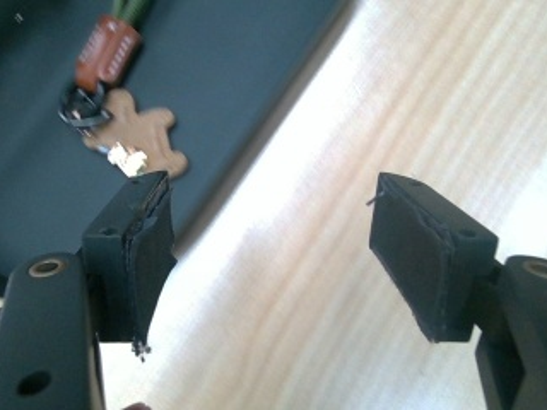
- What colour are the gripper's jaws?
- Black
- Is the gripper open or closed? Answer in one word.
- Open
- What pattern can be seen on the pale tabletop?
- Wood grain stripes
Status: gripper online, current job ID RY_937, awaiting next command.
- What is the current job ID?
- RY_937
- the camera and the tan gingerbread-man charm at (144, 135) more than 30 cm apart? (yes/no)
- no
